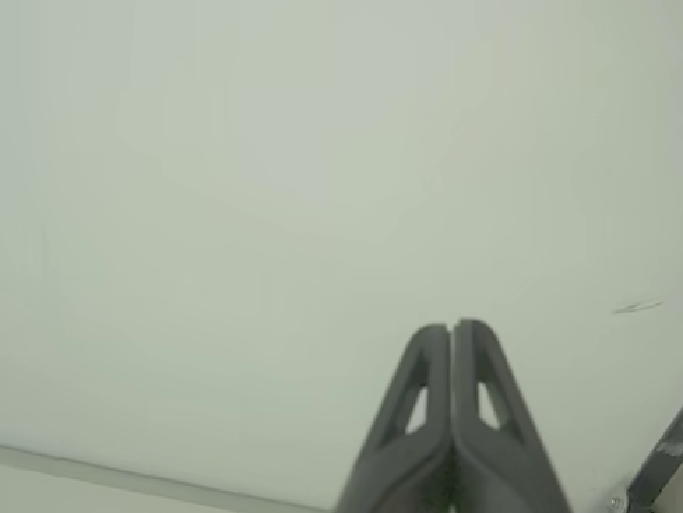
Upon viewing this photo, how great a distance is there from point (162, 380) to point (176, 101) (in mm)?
405

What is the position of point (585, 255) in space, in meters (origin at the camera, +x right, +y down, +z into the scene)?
(0.296, -0.004, 0.824)

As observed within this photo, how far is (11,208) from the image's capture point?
87.2cm

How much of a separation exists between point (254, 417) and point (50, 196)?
1.314 ft

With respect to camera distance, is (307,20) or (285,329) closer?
(307,20)

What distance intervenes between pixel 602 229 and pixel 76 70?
0.60 m

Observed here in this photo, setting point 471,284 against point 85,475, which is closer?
point 471,284

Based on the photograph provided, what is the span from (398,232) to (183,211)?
0.25 m

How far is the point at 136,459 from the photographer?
3.562 ft

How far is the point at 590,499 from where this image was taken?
40.09 inches

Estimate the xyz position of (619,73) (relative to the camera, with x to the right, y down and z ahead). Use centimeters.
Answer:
(28.5, -18.7, 72.0)

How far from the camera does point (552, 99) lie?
0.74 meters

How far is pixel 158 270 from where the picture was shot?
0.90 m

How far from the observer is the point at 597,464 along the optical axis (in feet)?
3.27

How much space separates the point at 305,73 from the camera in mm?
763

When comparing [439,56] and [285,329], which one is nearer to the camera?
[439,56]

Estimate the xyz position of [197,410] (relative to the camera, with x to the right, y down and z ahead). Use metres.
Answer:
(-0.211, 0.226, 1.028)

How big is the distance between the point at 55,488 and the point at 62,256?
15.29 inches

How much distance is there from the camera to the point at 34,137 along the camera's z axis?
82.5 centimetres

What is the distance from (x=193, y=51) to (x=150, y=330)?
0.37m

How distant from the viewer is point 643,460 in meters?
0.98
